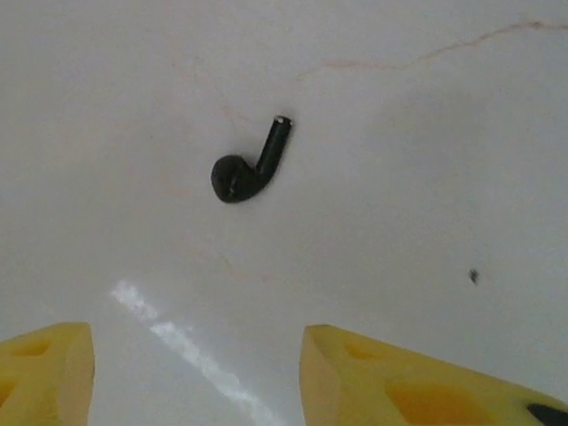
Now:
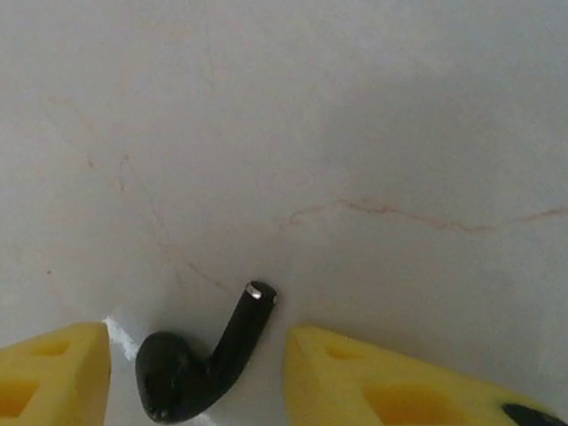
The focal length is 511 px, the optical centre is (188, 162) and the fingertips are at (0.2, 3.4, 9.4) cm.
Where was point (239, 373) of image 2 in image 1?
[274, 171]
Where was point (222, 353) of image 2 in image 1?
[263, 162]
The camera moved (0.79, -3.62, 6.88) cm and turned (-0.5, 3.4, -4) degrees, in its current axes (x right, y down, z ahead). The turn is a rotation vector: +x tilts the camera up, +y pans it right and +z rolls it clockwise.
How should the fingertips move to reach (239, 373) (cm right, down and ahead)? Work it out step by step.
Same point in image 1: (274, 171)
Lens distortion: small
Corrected for the turn = (274, 171) rotated by (0.5, -3.4, 4) degrees = (242, 171)
Shift in y = 171 - 373 = -202 px
Pixels from centre = 171 - 162 = 9 px
Depth = (focal length * move down - pixels from centre * move ahead) / shift = (511 * (-3.62) - 9 * 6.88) / (-202) = (-1849.82 - 61.92) / (-202) = -1911.74 / (-202) = 9.5 cm
Right of the camera = (x - centre x) * depth / focal length = (239 - 188) * 9.5 / 511 = 0.9 cm
Down from the camera = (y - centre y) * depth / focal length = (373 - 162) * 9.5 / 511 = 3.9 cm
From the fingertips = (right, down, depth) - fingertips = (0.9, 3.9, 9.5) - (0.2, 3.4, 9.4) = (0.7, 0.5, 0.1) cm
Would closing now pinch that exact spot? yes
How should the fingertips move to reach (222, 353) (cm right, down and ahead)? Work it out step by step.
Same point in image 1: (263, 162)
Lens distortion: small
Corrected for the turn = (263, 162) rotated by (0.5, -3.4, 4) degrees = (232, 162)
Shift in y = 162 - 353 = -191 px
Pixels from centre = 162 - 162 = 0 px
Depth = (focal length * move down - pixels from centre * move ahead) / shift = (511 * (-3.62) - 0 * 6.88) / (-191) = (-1849.82 - 0) / (-191) = -1849.82 / (-191) = 9.7 cm
Right of the camera = (x - centre x) * depth / focal length = (222 - 188) * 9.7 / 511 = 0.6 cm
Down from the camera = (y - centre y) * depth / focal length = (353 - 162) * 9.7 / 511 = 3.6 cm
From the fingertips = (right, down, depth) - fingertips = (0.6, 3.6, 9.7) - (0.2, 3.4, 9.4) = (0.4, 0.2, 0.3) cm
Would closing now pinch that exact spot? yes
